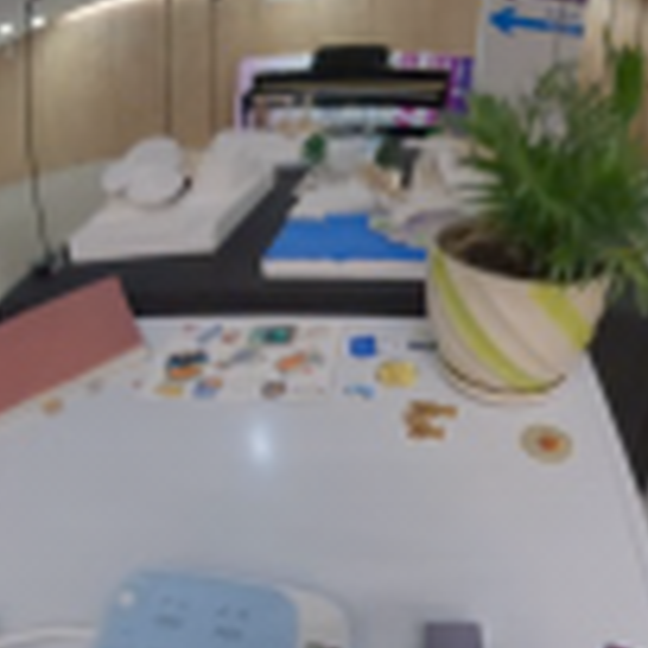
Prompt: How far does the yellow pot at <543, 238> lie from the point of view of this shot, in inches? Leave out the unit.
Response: 17.4

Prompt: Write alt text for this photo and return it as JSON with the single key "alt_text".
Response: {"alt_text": "Blurry view of a white table with a potted plant, stickers and small objects, with white models on a dark surface behind."}

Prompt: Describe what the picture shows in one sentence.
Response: A blurry indoor scene shows a white tabletop holding a leafy plant in a striped pot, a sheet of colourful stickers, a reddish flat object and a light blue item, with white model-like objects on a dark surface behind it.

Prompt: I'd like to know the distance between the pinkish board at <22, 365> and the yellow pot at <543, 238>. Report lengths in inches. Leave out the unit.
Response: 25.8

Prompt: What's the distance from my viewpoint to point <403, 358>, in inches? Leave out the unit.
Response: 24.6

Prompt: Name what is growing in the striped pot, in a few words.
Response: a green leafy plant

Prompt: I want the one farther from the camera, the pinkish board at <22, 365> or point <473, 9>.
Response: point <473, 9>

